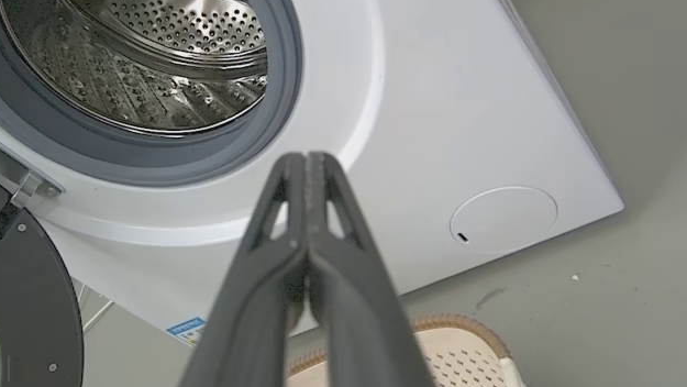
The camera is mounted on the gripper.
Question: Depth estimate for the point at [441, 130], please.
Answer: 0.52 m

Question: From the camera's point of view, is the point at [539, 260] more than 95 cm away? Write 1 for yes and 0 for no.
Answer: 0

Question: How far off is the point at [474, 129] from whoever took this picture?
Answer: 0.52 m

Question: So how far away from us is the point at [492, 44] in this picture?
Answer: 0.45 m

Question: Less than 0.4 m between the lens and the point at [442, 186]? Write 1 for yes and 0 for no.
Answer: 0

